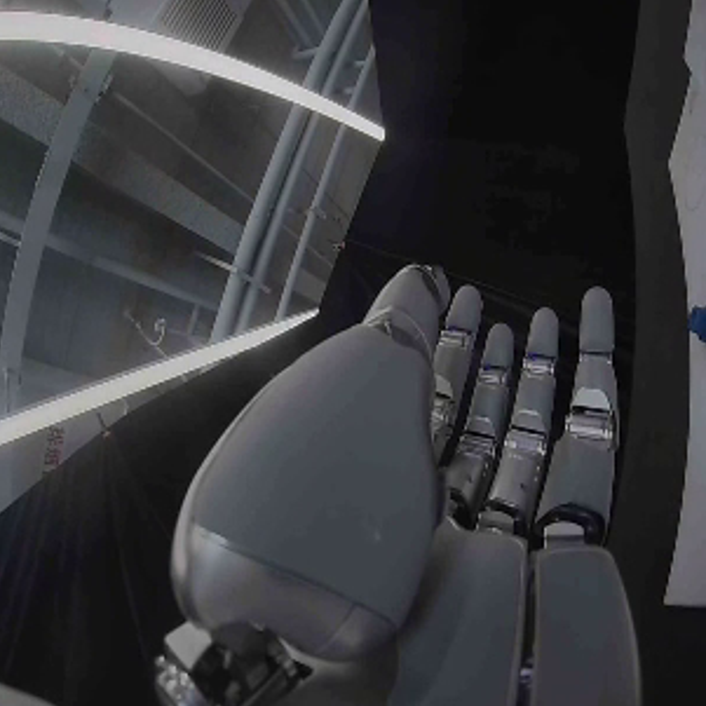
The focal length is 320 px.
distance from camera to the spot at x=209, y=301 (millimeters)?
~2438 mm
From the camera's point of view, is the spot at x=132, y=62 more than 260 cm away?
no
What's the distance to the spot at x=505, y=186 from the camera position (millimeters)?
~1272 mm
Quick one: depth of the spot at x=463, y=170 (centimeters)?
~142.3 cm
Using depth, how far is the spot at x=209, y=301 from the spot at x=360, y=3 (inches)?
~97.7 in
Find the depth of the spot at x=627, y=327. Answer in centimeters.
~83.4 cm
